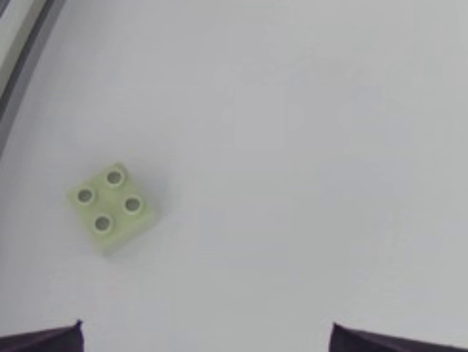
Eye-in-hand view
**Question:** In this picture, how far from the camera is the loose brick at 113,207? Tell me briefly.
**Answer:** Somewhere near 7.7in.

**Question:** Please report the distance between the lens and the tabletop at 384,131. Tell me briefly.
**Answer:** It's 9.7in away.

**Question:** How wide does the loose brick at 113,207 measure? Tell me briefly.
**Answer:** Somewhere near 1.2in.

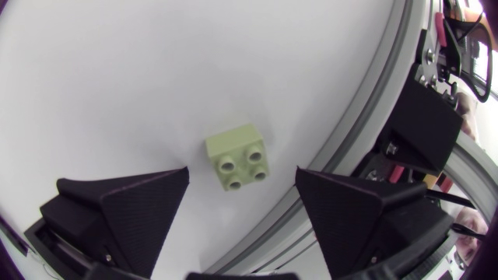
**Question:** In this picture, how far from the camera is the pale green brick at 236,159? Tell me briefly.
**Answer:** Somewhere near 3.8in.

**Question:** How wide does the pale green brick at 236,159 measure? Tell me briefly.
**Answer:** Somewhere near 1.2in.

